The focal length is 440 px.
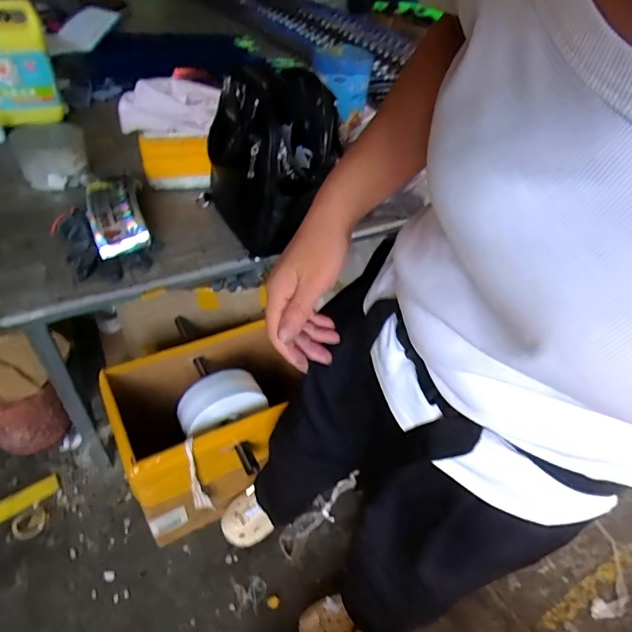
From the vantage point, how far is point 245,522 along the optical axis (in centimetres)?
102.4

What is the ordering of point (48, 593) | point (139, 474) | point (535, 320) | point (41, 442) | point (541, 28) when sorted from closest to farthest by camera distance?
point (541, 28)
point (535, 320)
point (139, 474)
point (48, 593)
point (41, 442)

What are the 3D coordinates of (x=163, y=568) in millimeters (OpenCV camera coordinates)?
(-354, 588, 1023)

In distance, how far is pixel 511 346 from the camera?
0.795 feet

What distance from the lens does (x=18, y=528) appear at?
1.05 meters

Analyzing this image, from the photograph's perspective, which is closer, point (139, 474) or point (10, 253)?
point (10, 253)

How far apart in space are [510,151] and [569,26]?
52 mm

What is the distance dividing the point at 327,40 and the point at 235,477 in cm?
140.6

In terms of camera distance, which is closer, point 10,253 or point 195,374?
point 10,253

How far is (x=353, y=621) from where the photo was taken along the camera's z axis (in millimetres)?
928

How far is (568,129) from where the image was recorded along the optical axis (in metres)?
0.18

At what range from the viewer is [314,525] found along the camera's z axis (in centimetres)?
112.3

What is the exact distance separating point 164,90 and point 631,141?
2.422 ft

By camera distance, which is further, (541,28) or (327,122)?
(327,122)

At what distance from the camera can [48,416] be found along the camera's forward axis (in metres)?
1.13

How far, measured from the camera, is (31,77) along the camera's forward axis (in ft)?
2.68

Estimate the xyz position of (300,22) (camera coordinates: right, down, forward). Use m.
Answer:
(-0.054, -1.010, 1.513)

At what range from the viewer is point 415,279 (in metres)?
0.34

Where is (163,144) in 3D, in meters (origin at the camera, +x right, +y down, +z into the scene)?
(-0.248, -0.279, 0.715)

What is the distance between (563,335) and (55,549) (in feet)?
4.01

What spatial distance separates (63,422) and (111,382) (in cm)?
36.2

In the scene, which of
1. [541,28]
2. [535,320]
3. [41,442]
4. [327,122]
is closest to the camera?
[541,28]

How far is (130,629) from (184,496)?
289 millimetres
